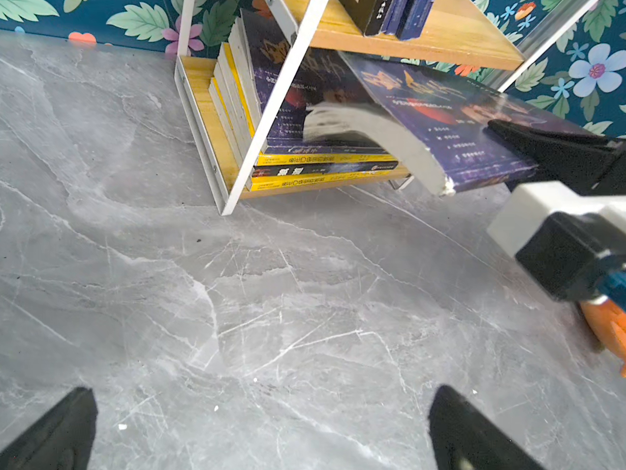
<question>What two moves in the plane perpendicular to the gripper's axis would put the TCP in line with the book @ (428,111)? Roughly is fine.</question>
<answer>right 0.12 m / up 0.04 m</answer>
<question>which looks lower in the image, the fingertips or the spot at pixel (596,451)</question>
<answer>the spot at pixel (596,451)</answer>
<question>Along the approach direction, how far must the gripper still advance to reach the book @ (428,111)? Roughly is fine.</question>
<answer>~0.18 m</answer>
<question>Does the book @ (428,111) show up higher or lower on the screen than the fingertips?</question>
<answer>higher</answer>
